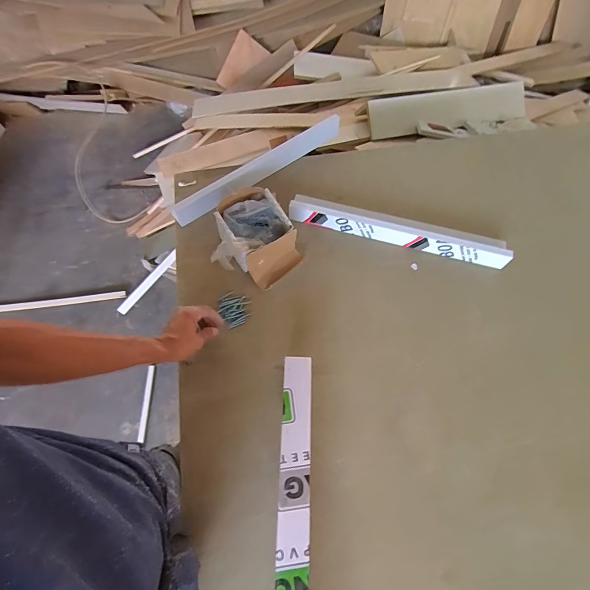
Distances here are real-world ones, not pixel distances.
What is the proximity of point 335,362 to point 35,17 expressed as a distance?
197.9 centimetres

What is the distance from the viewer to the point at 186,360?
0.642 metres

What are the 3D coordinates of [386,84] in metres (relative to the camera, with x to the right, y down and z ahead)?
(0.419, -0.964, 1.548)

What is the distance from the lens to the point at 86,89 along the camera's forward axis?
1.798m

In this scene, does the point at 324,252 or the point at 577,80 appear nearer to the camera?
the point at 324,252

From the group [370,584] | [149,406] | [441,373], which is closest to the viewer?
[370,584]

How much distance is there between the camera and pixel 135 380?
1.409 metres

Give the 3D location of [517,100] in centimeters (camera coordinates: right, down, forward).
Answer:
(80.9, -70.7, 122.8)

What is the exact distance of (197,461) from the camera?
0.572m

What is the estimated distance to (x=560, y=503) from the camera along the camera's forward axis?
0.541 meters

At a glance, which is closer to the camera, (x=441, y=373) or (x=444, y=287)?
(x=441, y=373)

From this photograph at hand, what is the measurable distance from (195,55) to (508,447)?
198.9cm

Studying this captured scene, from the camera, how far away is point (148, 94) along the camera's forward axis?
6.069 feet

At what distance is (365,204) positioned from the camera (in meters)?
0.824

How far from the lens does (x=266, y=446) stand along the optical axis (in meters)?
0.583

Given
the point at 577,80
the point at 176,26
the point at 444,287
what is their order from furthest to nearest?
the point at 577,80 → the point at 176,26 → the point at 444,287

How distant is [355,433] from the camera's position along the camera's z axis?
590 millimetres

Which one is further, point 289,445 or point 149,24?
point 149,24

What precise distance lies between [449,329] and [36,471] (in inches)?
25.48

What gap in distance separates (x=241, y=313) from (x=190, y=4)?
5.313 feet

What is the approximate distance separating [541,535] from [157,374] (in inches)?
51.00

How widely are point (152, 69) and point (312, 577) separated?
208.7 cm

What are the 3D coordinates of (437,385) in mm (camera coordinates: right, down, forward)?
(264, 168, 625)
